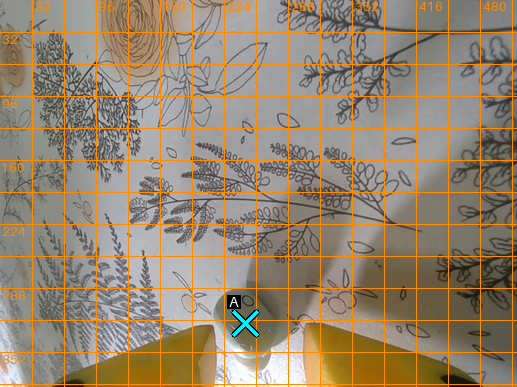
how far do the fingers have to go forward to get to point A 0.3 inches
